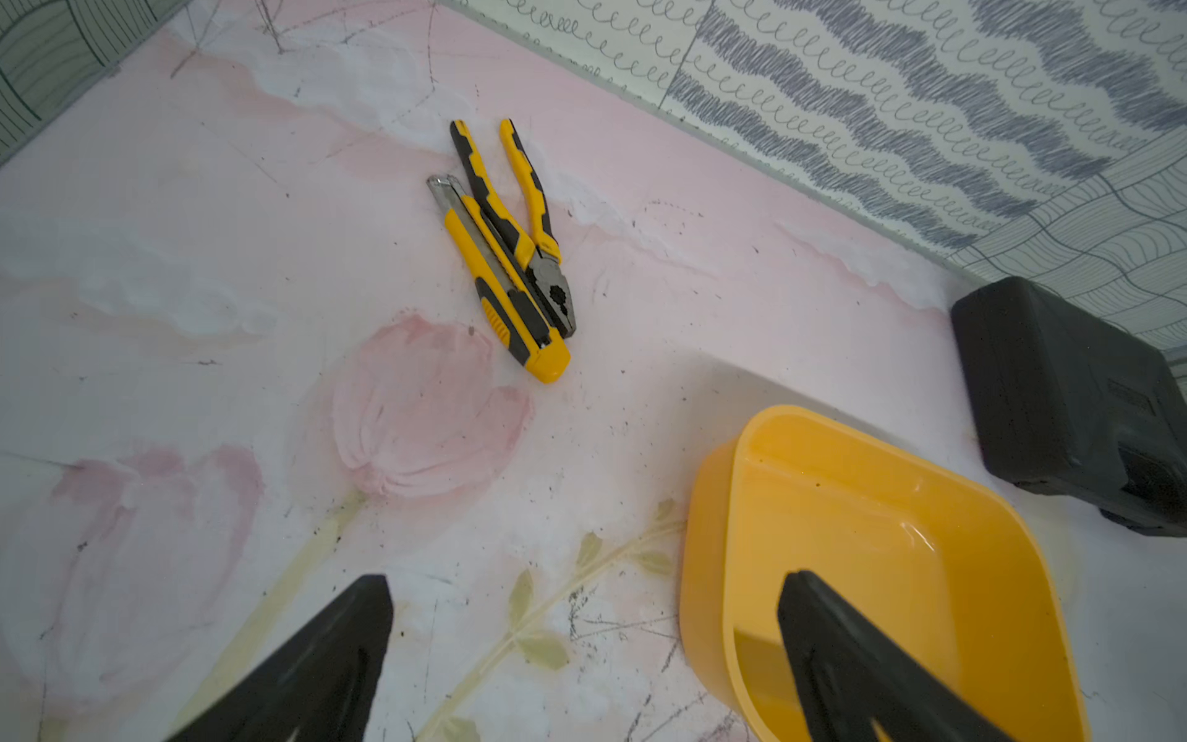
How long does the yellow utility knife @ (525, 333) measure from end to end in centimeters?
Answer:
15.8
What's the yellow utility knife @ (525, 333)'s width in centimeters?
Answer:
3.2
